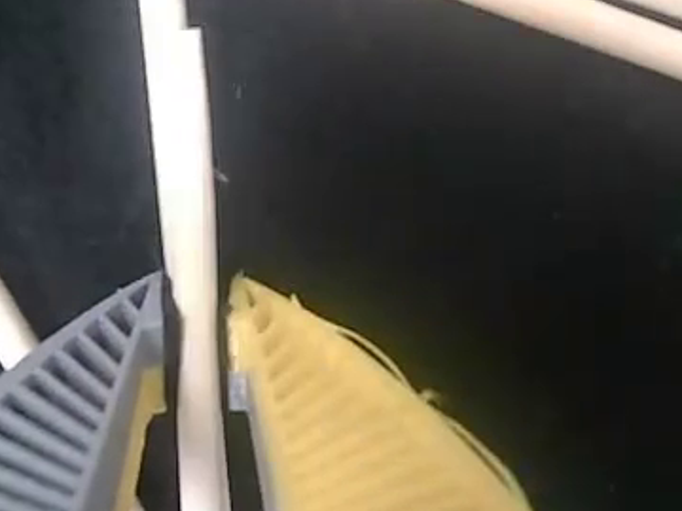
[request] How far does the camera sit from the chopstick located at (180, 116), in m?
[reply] 0.116 m
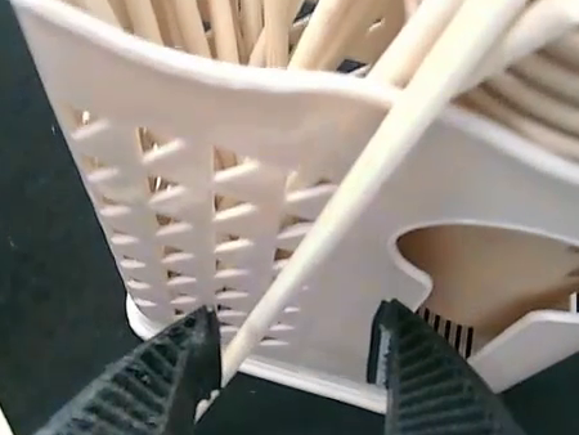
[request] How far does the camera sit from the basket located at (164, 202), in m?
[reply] 0.139 m
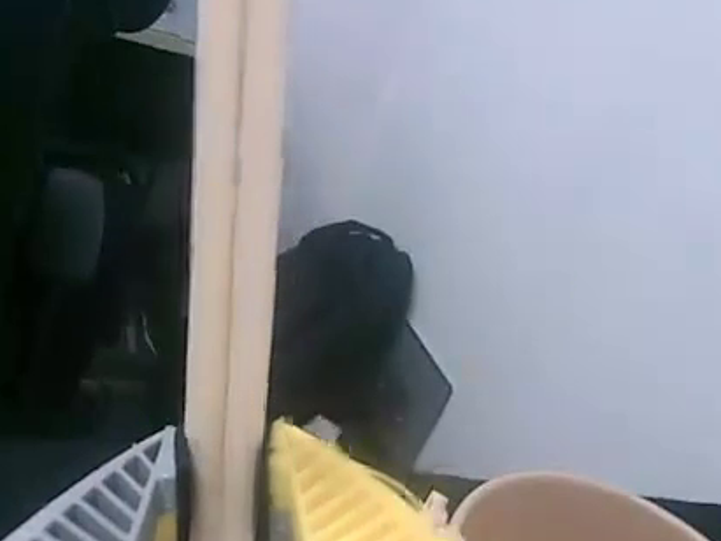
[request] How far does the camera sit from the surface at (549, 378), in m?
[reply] 0.948 m
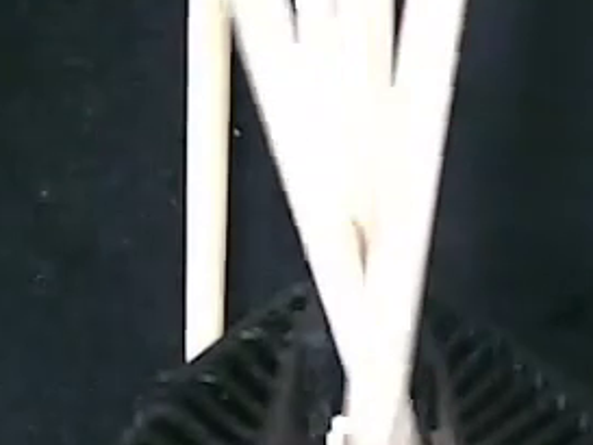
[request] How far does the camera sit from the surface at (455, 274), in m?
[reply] 0.161 m
